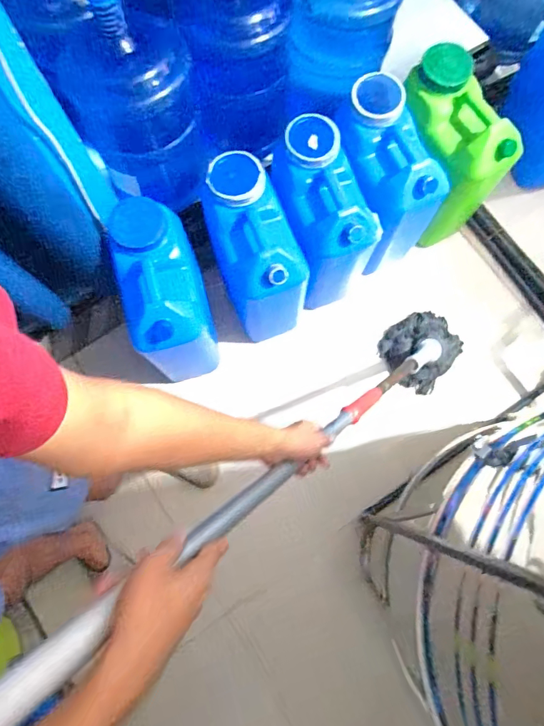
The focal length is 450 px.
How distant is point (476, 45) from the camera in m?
1.279

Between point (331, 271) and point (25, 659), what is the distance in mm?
951

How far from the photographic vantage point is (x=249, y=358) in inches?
50.00

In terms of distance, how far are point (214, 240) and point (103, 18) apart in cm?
44.8

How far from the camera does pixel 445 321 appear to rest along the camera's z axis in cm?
125.6

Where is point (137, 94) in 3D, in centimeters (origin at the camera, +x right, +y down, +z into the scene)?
(-25.7, -51.1, 85.5)

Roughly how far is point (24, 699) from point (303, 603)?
1057mm

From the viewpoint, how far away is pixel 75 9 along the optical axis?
856 mm

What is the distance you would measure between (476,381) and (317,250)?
2.024ft

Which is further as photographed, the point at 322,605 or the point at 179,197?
the point at 322,605

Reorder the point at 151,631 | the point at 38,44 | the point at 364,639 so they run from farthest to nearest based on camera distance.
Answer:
the point at 364,639 → the point at 38,44 → the point at 151,631

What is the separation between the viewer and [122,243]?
92.1 centimetres

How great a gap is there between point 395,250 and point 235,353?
519 mm

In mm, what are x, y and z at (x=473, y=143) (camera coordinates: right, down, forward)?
(444, -484, 992)

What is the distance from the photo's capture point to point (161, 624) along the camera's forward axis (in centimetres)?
31.7

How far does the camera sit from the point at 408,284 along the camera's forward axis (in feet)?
4.257

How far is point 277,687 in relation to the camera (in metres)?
1.211

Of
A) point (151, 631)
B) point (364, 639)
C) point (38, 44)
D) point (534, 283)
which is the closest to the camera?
point (151, 631)

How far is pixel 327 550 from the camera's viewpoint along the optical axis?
3.865ft

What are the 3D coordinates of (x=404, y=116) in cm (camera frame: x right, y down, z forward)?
(29.0, -53.7, 98.1)

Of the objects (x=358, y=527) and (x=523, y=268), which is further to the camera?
(x=523, y=268)

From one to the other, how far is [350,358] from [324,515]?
0.433 meters

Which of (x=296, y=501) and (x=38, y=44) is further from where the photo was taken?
(x=296, y=501)
